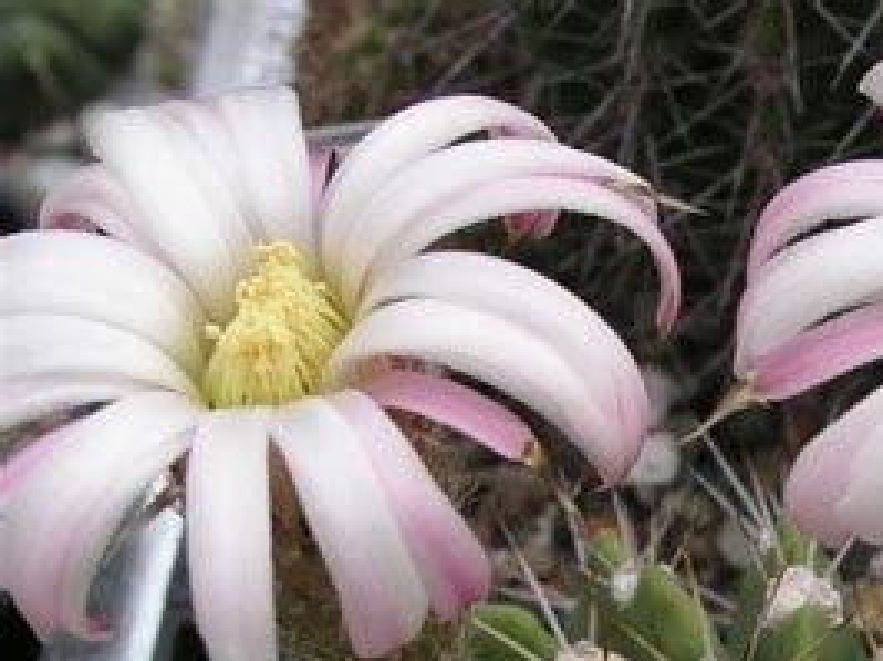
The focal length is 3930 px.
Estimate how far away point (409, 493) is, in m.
0.240
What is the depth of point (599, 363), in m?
0.246
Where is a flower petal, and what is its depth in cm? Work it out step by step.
Pixel: (496, 197)
Edges: (326, 250), (645, 197)
Apparent size = √((645 − 326)² + (250 − 197)²) = 323 px
True size ≈ 2.1 cm
Distance = focal length × true size ÷ apparent size = 3930 × 2.1 ÷ 323 = 25.6 cm
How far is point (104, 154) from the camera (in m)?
0.262
